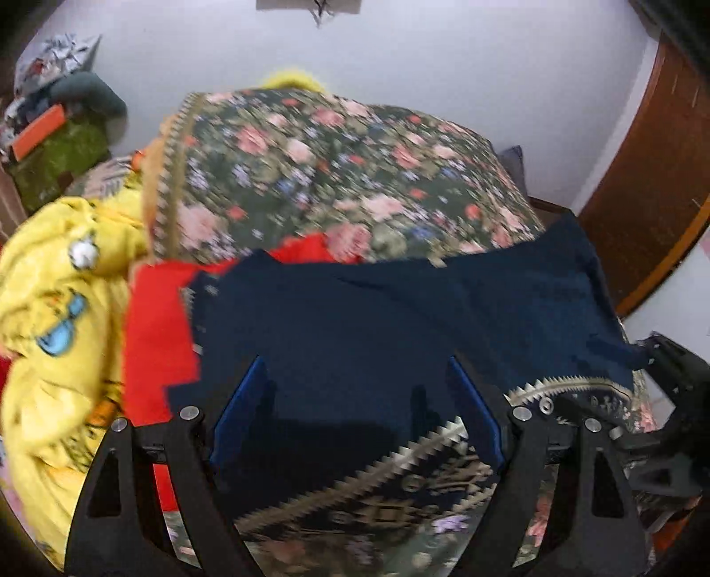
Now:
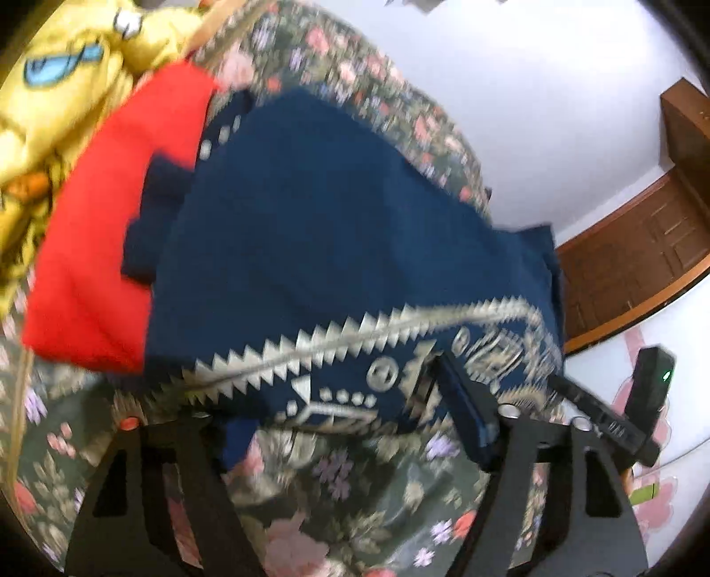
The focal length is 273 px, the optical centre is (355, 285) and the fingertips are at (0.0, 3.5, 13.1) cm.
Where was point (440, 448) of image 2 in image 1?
[447, 525]
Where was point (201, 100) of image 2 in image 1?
[175, 300]
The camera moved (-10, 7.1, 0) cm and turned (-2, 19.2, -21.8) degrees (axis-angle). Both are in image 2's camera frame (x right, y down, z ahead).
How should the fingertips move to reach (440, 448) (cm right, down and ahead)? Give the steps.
Match in image 1: (447, 525)
Lens distortion: too large to triangulate
Depth ≈ 14.1 cm
Right of the camera ≈ 5.2 cm
Down from the camera ≈ 10.1 cm
From the fingertips = (right, down, depth) - fingertips = (5.2, 10.1, 14.1) - (0.0, 3.5, 13.1) = (5.2, 6.6, 1.0) cm
Is that point where the fingertips would close? no
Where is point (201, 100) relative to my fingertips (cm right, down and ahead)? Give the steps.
Match in image 1: (175, 300)
Lens distortion: large, but it mostly cancels out here
Without the rotation = (175, 300) rotated by (2, -19.2, 21.8) degrees = (13, 179)
Disparity in x = 13 - 201 = -188 px
Pixels from centre = 13 - 355 = -342 px
Depth = (focal length · move right - pixels from centre · move ahead) / disparity = (273 · (-10) - (-342) · 0) / (-188) = (-2730 - 0) / (-188) = -2730 / (-188) = 14.5 cm
Right of the camera ≈ -11.6 cm
Down from the camera ≈ -13.9 cm
From the fingertips = (right, down, depth) - fingertips = (-11.6, -13.9, 14.5) - (0.0, 3.5, 13.1) = (-11.6, -17.4, 1.4) cm
Is that point where the fingertips would close? no
